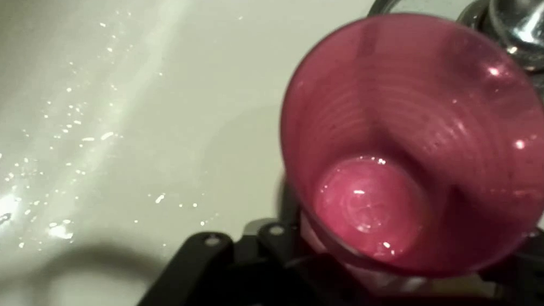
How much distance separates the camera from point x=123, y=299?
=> The distance between the lens and point x=123, y=299 is 17.2 centimetres.
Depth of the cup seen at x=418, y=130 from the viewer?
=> The z-distance from the camera to the cup seen at x=418, y=130 is 15.3 centimetres.
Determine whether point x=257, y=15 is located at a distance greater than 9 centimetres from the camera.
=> Yes
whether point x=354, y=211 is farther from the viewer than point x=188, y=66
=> No
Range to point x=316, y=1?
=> Relative to the camera, point x=316, y=1 sits at a depth of 23.4 centimetres.
